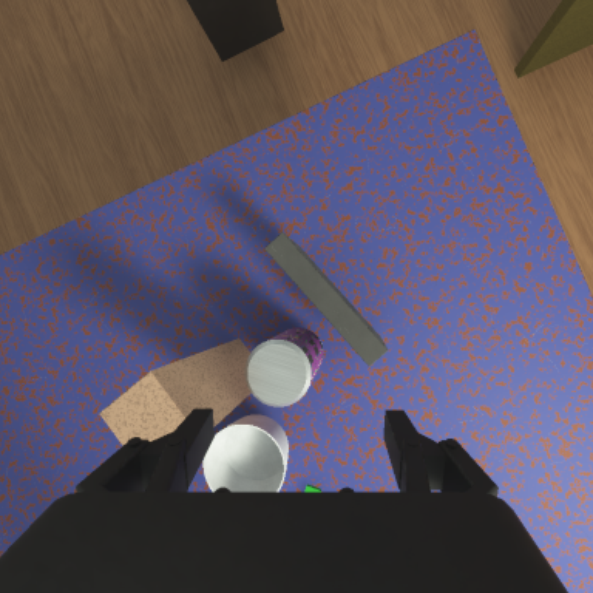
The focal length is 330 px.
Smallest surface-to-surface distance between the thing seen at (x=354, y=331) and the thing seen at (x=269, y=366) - 0.036 metres
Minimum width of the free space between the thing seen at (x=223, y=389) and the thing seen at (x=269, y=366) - 0.020 metres
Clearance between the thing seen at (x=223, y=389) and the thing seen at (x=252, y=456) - 0.016 metres
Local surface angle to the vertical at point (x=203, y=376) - 0°
